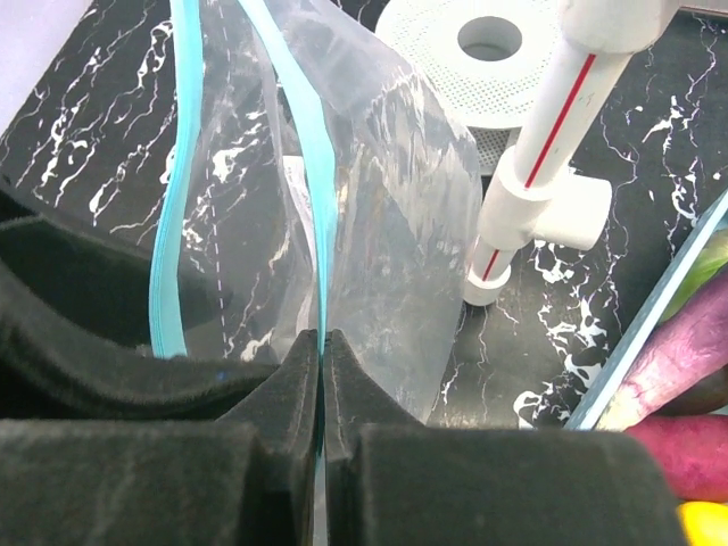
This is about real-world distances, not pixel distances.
A straight line from pixel column 141, row 172 to pixel column 6, row 108 would be 7.7 in long.
From the lens, pixel column 46, row 322 is about 2.7 in away.
For pixel column 466, row 314 versus pixel column 93, row 283, the deeper object is pixel column 466, row 314.
In this image, the depth of pixel column 6, row 108 is roughly 20.2 in.
The distance between the lens and pixel column 412, row 39 is 17.3 in.
